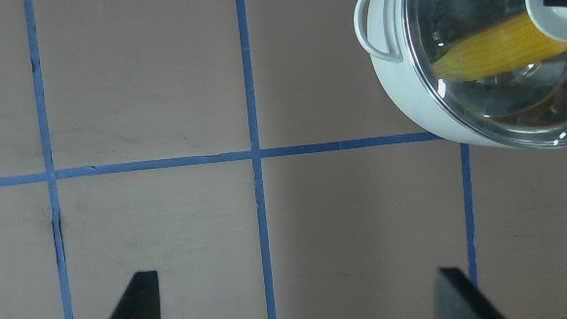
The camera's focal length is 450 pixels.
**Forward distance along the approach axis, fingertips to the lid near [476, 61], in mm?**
264

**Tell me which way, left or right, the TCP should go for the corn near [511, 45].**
right

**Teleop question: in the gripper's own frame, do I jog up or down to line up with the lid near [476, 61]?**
up

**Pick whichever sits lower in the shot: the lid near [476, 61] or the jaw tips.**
the jaw tips

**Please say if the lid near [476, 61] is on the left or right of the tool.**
right

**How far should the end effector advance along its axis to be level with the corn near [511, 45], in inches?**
10.3

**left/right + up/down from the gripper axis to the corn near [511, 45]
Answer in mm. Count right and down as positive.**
(220, -97)

